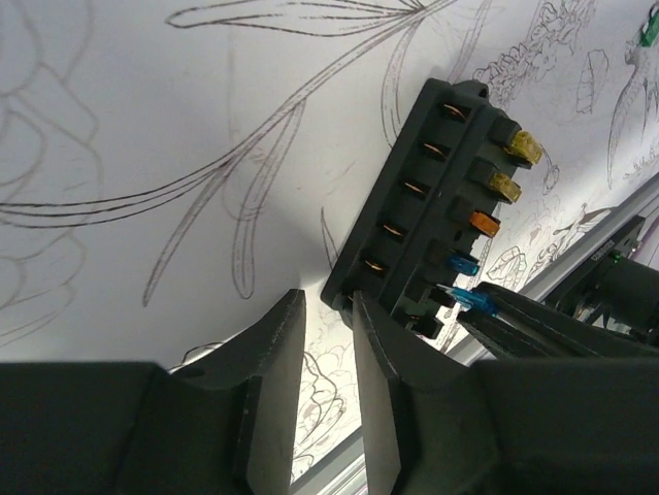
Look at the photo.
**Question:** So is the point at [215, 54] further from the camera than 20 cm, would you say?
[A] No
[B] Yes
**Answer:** [A]

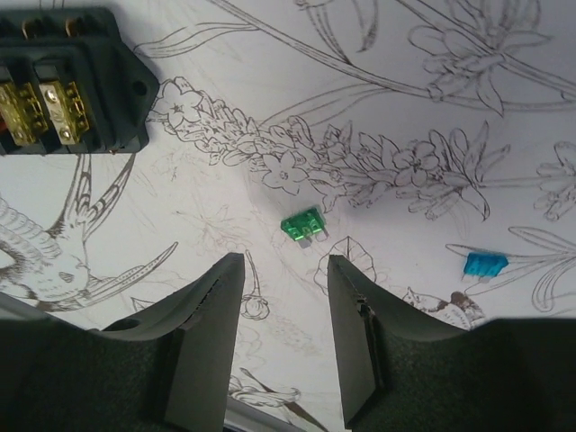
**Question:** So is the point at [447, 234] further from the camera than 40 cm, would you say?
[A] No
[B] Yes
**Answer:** [A]

